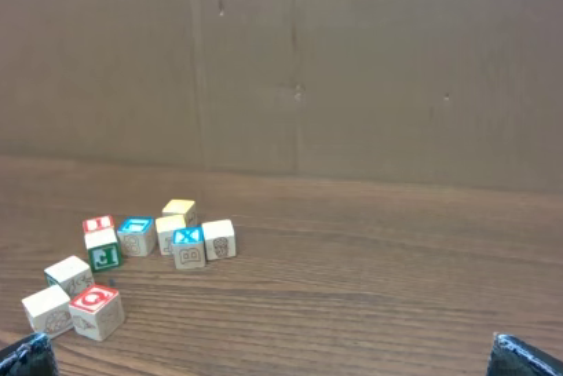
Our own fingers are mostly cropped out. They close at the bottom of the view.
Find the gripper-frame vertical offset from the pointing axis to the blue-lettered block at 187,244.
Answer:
down by 6.1 in
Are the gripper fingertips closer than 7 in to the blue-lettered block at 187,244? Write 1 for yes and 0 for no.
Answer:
0
